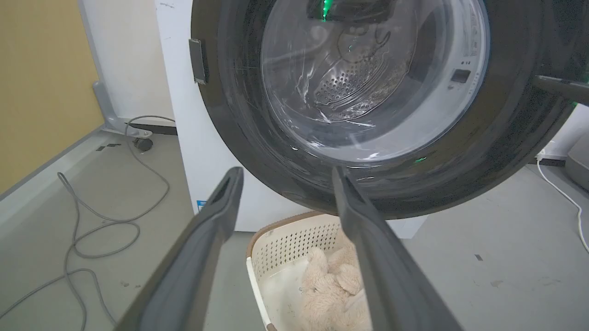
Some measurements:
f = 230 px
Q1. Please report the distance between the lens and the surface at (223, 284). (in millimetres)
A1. 533 millimetres

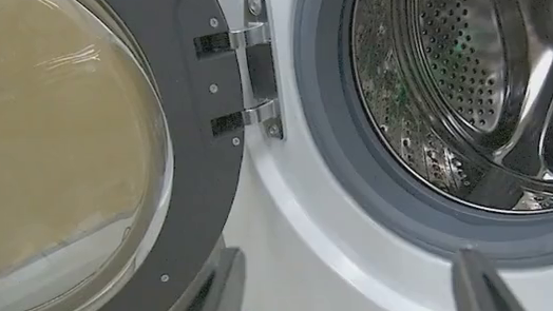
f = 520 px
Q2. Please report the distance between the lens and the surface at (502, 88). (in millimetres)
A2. 764 millimetres

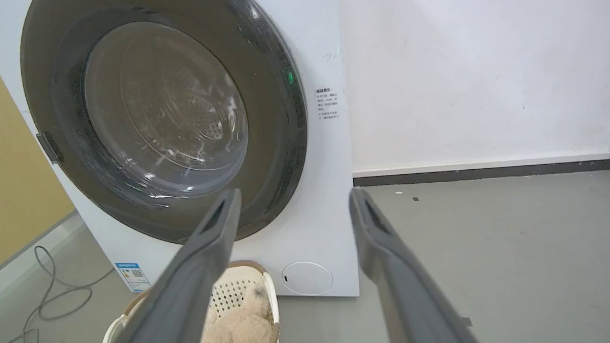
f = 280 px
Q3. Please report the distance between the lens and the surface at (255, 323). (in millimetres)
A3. 498 millimetres

